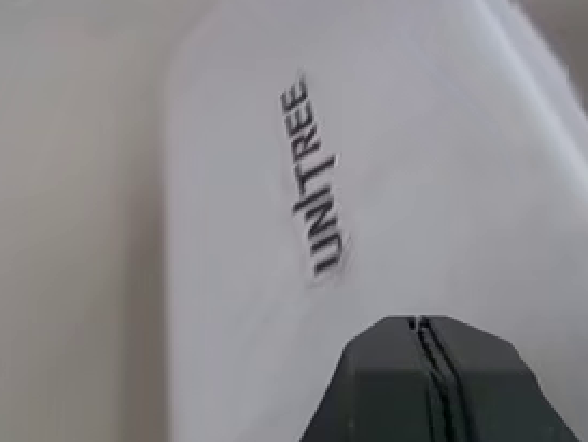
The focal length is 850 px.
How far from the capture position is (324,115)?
0.156 metres

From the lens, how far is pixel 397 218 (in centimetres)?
12.7

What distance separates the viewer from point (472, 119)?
0.127 m

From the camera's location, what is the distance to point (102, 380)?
0.582 feet

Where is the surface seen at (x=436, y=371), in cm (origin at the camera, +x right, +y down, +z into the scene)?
(1.3, 1.4, 7.7)

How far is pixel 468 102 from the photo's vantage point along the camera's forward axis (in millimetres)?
129

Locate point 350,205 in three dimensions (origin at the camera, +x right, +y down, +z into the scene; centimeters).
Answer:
(0.9, -0.2, 13.7)

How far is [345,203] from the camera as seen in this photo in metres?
0.138

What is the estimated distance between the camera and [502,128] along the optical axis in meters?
0.122

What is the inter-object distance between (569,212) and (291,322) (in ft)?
0.158

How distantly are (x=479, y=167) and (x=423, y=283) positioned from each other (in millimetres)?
19

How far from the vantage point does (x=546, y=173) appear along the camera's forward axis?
0.112 meters

